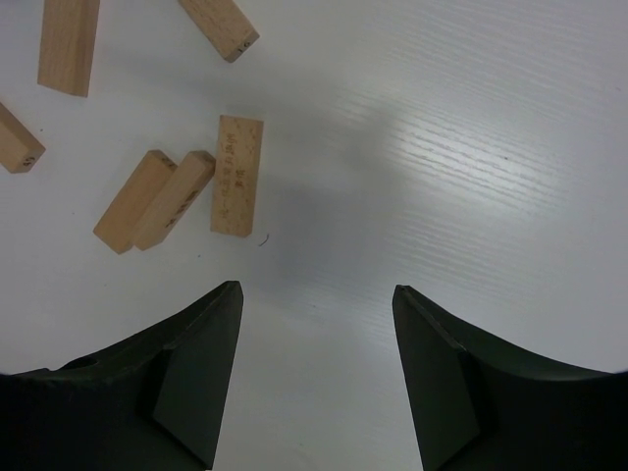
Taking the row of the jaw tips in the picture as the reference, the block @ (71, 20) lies above it.
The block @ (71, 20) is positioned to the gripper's left.
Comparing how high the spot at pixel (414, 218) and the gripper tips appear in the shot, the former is higher.
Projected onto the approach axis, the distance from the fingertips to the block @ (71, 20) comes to 173 millimetres.
